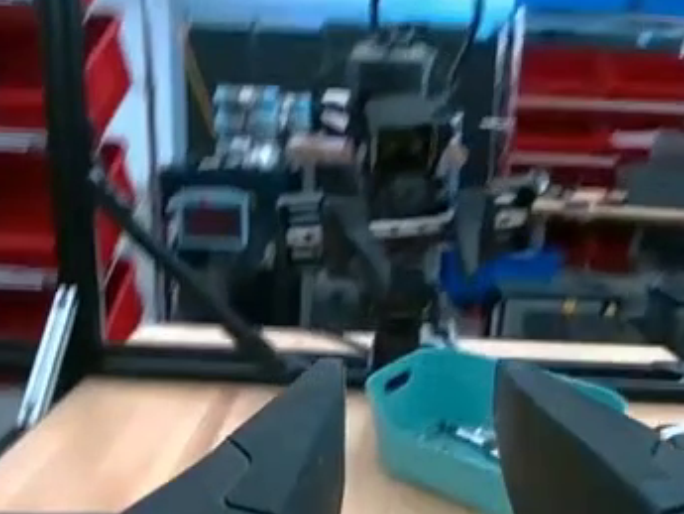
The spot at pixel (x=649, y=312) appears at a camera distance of 243 cm.
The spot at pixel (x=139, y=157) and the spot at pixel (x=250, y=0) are 242 cm apart.
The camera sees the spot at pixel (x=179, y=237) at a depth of 265 cm.
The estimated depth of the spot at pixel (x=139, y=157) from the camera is 209 cm.
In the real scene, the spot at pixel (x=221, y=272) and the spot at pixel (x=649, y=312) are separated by 171 cm, point to point.
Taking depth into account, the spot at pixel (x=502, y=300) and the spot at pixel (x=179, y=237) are 131 cm apart.
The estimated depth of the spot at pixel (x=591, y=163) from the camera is 332 cm.
